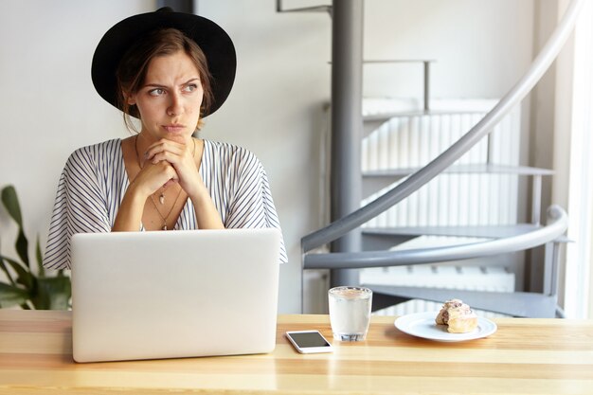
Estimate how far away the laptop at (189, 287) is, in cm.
135.4
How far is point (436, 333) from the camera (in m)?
1.552
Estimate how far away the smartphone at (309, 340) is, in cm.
147.4
